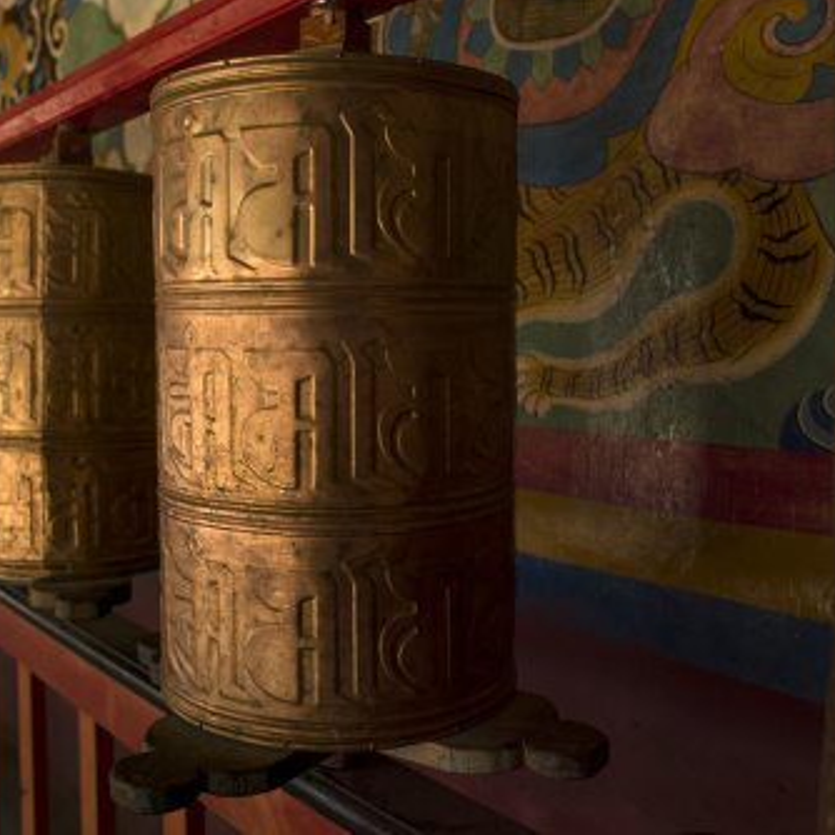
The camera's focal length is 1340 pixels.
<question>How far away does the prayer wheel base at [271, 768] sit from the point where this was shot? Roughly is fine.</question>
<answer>About 113 centimetres.</answer>
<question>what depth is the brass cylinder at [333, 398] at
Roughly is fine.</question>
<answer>The brass cylinder at [333, 398] sits about 110 centimetres away.</answer>
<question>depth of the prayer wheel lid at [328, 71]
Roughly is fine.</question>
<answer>Maybe 108 centimetres.</answer>
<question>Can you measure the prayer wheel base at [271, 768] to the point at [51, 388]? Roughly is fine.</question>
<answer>Somewhere around 59 centimetres.</answer>
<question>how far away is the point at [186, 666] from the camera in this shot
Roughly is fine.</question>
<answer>It's 118 centimetres away.</answer>
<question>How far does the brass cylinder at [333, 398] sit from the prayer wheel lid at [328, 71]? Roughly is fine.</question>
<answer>I'd say 26 centimetres.</answer>
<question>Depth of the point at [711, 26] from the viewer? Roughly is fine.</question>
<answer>The camera is 133 centimetres from the point at [711, 26].</answer>
